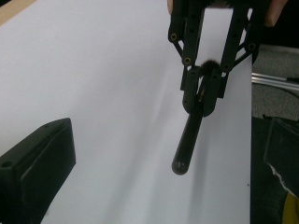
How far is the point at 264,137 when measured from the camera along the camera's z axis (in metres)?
0.344

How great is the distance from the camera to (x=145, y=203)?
20.5cm

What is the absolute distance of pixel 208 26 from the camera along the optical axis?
40.8 centimetres

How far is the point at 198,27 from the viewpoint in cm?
16.0

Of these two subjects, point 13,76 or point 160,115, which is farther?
point 13,76

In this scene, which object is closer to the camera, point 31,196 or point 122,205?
point 31,196

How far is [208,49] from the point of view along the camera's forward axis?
0.361m

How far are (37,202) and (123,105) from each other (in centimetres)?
22.3

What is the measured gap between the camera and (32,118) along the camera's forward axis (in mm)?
270

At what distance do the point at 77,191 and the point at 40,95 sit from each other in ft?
0.521

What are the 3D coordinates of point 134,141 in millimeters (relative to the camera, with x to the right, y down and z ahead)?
(-18, 36, 250)

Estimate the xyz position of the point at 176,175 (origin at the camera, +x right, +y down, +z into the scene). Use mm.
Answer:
(29, 71, 223)

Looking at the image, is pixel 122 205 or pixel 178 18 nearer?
pixel 178 18

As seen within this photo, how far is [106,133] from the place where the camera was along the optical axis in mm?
256

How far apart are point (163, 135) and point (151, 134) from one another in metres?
0.014

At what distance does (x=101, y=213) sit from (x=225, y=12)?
1.492 feet

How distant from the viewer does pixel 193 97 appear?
183mm
